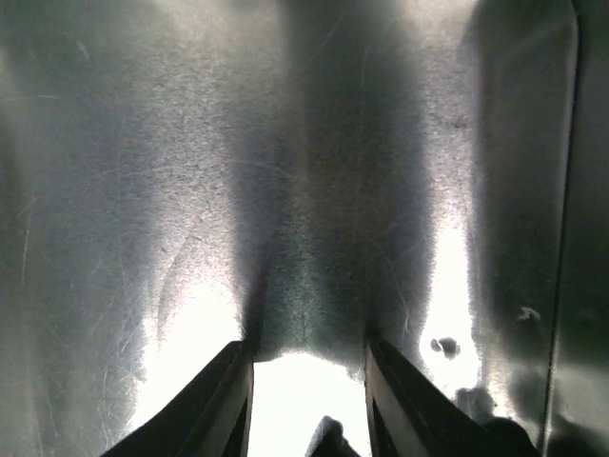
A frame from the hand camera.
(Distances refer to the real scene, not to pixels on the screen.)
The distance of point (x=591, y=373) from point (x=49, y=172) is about 14.0 cm.
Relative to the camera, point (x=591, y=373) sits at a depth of 8.4 cm.
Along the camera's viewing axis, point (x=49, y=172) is 9.5 cm out.
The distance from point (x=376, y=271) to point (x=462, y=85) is 4.8 cm.
